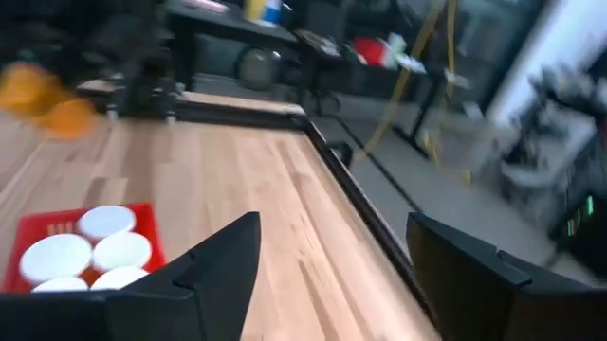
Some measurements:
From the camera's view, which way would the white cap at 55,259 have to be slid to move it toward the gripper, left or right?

Right

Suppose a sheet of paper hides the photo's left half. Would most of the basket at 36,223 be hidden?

Yes

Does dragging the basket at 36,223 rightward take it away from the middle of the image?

No

